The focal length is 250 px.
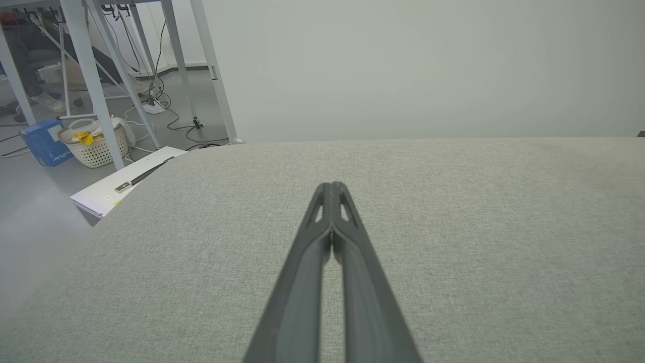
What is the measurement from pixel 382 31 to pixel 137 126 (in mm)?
1268

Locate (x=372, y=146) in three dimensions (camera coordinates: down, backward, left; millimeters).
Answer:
(-45, -411, -85)

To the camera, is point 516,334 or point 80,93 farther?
point 80,93

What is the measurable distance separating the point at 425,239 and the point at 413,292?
5.9 centimetres

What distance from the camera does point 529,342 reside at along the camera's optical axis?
0.166 meters

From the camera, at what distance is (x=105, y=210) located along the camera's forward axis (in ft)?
1.881

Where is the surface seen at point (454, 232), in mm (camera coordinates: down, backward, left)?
(60, -244, -134)

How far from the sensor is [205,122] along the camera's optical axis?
140.9 cm

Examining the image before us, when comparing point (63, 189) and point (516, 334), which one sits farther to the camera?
point (63, 189)

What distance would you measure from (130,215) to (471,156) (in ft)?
1.574

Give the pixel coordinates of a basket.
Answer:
(93, 146)

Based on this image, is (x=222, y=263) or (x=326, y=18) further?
(x=326, y=18)

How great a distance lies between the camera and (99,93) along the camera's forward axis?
783 mm

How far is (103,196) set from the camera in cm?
62.0

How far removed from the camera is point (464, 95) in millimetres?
579

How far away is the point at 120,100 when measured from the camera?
6.012ft

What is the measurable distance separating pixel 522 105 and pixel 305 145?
1.796ft

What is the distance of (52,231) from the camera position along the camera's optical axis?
76.4cm
